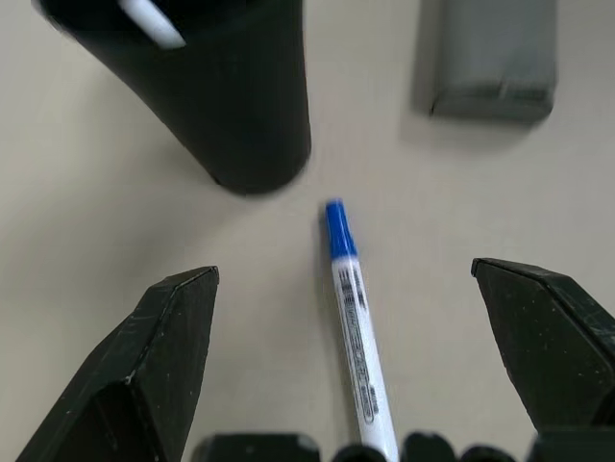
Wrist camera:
farther from viewpoint the spot at pixel 201,320 vs the spot at pixel 418,135: The spot at pixel 418,135
estimated depth of the spot at pixel 586,374: 2.5 in
the spot at pixel 244,245 camera range: 8.0 in
which farther the spot at pixel 376,391 or the spot at pixel 239,202: The spot at pixel 239,202
the spot at pixel 304,289 depth (from camera): 7.6 in
real distance the spot at pixel 418,135 to the spot at pixel 239,202: 4.1 in
the spot at pixel 586,374 ↔ the spot at pixel 244,245 distance: 6.4 in
the spot at pixel 304,289 ↔ the spot at pixel 201,320 distance: 4.2 in
